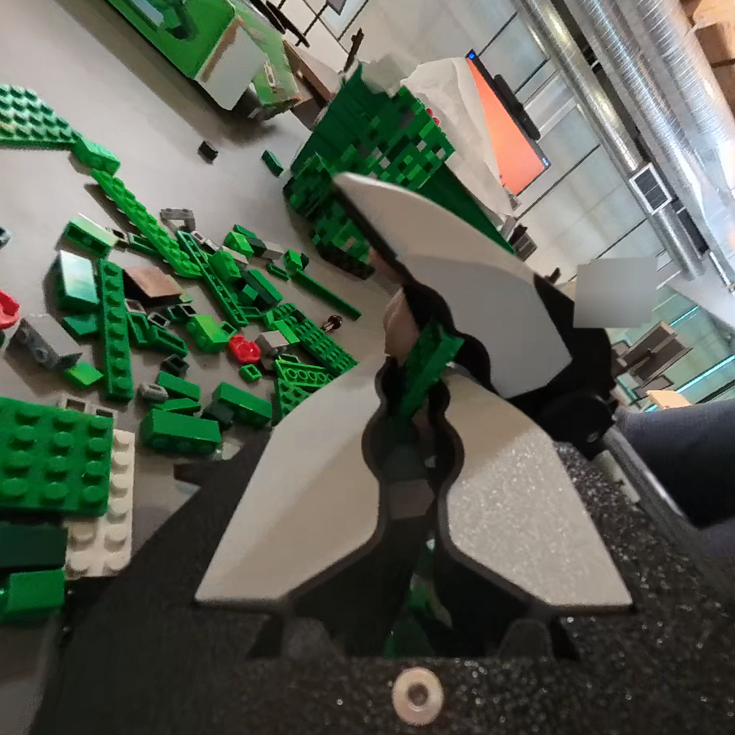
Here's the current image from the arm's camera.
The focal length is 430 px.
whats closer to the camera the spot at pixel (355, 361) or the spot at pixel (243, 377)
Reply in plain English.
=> Measured from the camera, the closer of the spot at pixel (355, 361) and the spot at pixel (243, 377) is the spot at pixel (243, 377).
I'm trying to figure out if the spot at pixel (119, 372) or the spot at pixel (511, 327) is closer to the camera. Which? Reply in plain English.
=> Comparing the spot at pixel (119, 372) with the spot at pixel (511, 327), the nearer to the camera is the spot at pixel (511, 327).
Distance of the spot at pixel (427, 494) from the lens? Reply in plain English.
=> As far as I can tell, the spot at pixel (427, 494) is 6.3 inches from the camera.
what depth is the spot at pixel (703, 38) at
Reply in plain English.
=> The estimated depth of the spot at pixel (703, 38) from the camera is 160.2 inches.
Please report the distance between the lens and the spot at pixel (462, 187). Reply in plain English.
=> The distance from the camera to the spot at pixel (462, 187) is 20.3 inches.
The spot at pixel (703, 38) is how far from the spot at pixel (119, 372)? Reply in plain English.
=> The straight-line distance between the spot at pixel (119, 372) and the spot at pixel (703, 38) is 238.3 inches.
